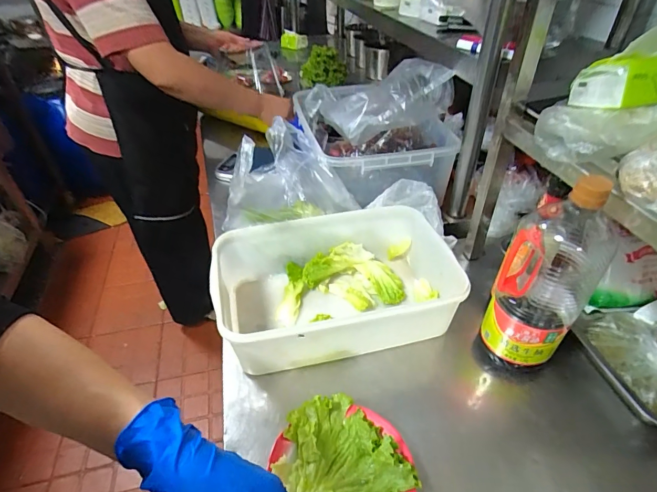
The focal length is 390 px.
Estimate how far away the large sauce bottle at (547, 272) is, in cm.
52.1
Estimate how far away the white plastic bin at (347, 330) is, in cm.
64.0
